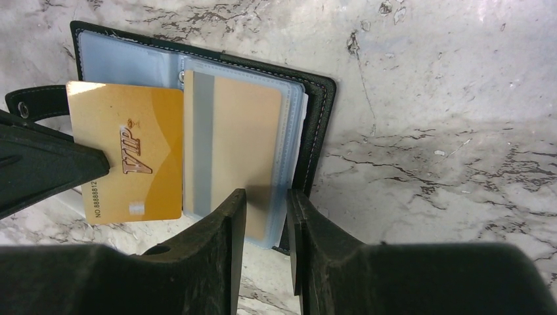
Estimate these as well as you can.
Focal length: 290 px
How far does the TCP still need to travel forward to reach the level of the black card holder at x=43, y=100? approx. 51 millimetres
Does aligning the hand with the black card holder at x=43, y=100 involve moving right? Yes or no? no
